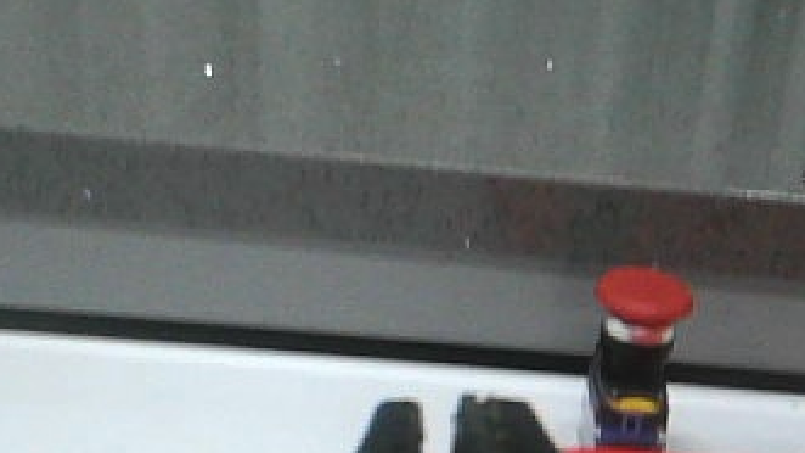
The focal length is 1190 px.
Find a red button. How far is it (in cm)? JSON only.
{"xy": [640, 349], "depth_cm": 46.8}
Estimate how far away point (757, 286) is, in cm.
55.3
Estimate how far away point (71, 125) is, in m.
0.529
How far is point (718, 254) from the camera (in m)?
0.545
